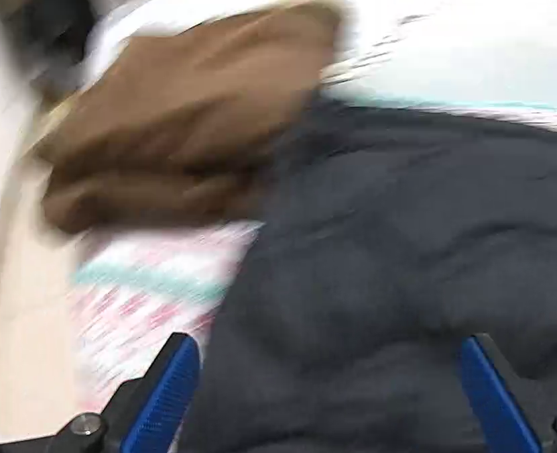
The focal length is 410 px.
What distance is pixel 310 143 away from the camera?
285 mm

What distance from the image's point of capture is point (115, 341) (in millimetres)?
235

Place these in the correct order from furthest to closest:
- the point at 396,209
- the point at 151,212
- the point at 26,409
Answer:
1. the point at 26,409
2. the point at 151,212
3. the point at 396,209

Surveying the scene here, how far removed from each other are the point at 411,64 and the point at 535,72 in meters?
0.17

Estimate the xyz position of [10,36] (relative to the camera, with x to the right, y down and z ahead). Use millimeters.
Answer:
(-1299, -890, 1477)

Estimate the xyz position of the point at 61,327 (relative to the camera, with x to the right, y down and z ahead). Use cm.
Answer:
(-48.2, 21.2, 78.9)

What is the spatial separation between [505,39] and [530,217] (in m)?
0.46

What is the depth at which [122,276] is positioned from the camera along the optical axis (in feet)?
0.90

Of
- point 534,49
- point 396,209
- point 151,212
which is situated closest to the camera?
point 396,209

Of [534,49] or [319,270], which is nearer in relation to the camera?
[319,270]

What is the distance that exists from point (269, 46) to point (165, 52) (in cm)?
12.1

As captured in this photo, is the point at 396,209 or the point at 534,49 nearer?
the point at 396,209

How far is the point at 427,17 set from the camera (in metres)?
0.61

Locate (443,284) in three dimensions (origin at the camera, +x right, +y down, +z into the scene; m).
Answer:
(0.083, 0.030, 0.195)

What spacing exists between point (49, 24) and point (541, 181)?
1.96m

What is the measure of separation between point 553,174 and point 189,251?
26.2cm

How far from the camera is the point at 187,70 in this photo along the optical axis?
41.8cm

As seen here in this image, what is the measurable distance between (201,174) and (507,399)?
278 millimetres

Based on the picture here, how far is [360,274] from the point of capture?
0.683 ft

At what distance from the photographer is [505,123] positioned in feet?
0.84

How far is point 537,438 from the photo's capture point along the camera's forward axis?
2.36 inches

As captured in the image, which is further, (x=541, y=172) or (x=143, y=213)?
(x=143, y=213)

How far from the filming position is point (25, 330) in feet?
2.64
